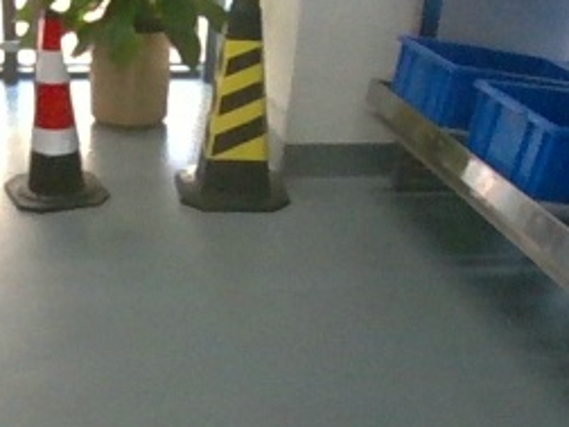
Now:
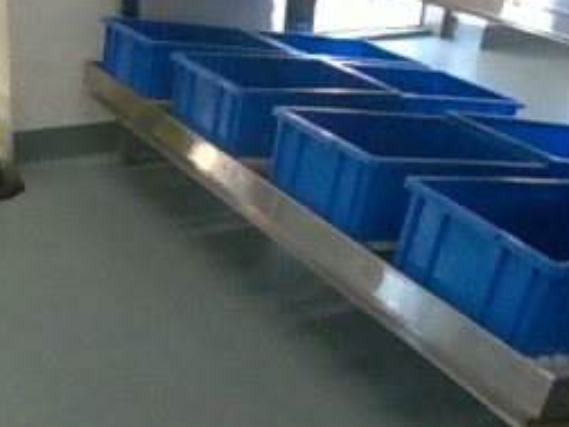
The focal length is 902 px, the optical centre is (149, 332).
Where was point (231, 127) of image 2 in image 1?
[536, 167]
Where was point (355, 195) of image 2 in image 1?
out of view
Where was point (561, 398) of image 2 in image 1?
out of view
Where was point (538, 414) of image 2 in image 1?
out of view
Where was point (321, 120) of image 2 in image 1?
out of view
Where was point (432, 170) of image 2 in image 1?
out of view
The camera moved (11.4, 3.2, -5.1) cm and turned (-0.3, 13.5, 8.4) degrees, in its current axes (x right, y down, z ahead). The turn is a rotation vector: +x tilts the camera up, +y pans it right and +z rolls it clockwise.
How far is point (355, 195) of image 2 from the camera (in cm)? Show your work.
In image 1: out of view, so can't triangulate
Depth ~ 173.0 cm
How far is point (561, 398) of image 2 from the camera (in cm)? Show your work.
In image 1: out of view, so can't triangulate
Depth ~ 138.4 cm
